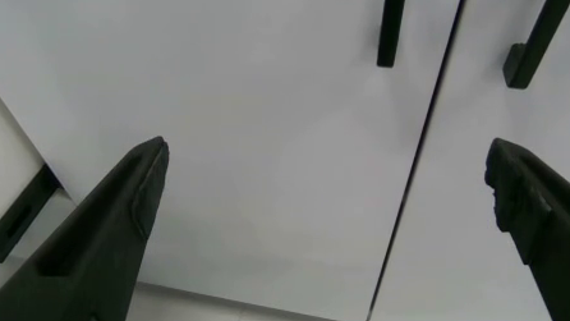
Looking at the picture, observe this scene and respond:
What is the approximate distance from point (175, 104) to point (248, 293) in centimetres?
36.9

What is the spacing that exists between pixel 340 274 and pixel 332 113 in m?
0.27

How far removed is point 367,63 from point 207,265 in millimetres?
397

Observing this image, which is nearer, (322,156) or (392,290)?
(322,156)

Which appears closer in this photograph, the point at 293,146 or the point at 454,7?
the point at 454,7

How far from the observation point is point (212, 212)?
1.541 ft

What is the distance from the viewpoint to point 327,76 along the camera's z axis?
298 mm

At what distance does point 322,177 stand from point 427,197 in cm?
9.7

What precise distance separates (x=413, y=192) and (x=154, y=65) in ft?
0.80

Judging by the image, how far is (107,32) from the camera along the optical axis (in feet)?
1.02

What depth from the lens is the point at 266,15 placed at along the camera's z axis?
0.27 meters

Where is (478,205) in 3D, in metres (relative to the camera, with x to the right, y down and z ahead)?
(0.174, 0.041, 0.368)

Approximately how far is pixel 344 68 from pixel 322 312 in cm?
44.5

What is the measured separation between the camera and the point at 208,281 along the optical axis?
619 mm

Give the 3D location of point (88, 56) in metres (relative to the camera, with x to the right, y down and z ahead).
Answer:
(-0.154, -0.081, 0.332)

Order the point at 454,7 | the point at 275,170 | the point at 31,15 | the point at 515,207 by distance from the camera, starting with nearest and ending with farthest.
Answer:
the point at 515,207
the point at 454,7
the point at 31,15
the point at 275,170

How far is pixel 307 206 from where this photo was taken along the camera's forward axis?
42.4 cm

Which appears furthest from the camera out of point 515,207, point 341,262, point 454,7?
point 341,262

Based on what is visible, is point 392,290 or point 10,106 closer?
point 10,106

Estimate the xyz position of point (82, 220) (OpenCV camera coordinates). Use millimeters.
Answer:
(-42, 13, 88)

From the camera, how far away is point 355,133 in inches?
13.15

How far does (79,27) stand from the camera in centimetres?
31.2

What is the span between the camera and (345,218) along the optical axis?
42.6 centimetres
